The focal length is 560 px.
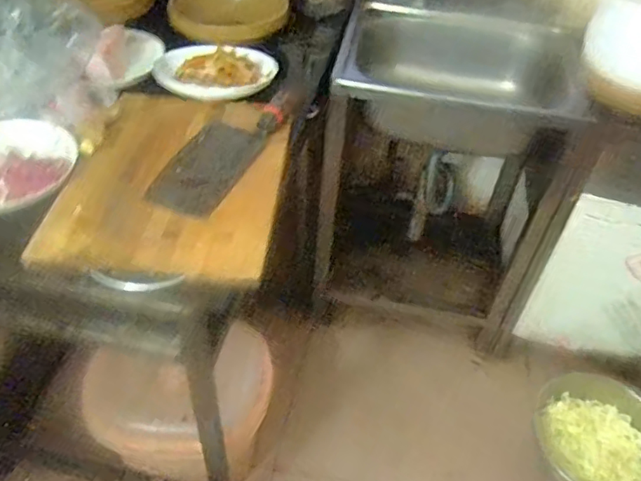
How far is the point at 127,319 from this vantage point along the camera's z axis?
71.3 centimetres

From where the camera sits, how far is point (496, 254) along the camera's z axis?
65.86 inches

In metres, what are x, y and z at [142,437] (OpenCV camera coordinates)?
(-0.331, 0.366, 1.047)

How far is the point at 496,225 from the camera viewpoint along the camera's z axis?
1638mm

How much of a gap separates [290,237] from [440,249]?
47.2 centimetres

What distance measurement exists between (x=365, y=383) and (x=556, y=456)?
483 mm

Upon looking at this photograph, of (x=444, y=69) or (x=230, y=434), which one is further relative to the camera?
(x=444, y=69)

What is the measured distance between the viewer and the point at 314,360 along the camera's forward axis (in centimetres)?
144.0

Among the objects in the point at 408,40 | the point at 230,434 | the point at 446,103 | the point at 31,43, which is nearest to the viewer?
the point at 31,43

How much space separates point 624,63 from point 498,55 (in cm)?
41.9

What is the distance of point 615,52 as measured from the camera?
98.2 centimetres

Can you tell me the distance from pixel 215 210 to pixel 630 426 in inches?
49.63

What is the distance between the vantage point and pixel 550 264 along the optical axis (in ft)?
4.463

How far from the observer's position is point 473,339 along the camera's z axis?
5.294ft

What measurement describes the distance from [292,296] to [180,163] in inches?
31.21

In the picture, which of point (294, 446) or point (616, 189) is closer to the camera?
point (616, 189)

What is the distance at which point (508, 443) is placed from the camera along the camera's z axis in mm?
1485

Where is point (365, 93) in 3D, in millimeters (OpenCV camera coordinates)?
(87, -283, 1085)

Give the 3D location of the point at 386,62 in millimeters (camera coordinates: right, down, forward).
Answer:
(165, -443, 1401)

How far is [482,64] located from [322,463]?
1030 mm

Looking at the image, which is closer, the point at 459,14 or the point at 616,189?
the point at 616,189

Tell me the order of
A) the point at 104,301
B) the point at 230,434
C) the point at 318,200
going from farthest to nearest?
the point at 318,200 > the point at 230,434 > the point at 104,301

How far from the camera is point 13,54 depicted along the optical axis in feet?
2.651
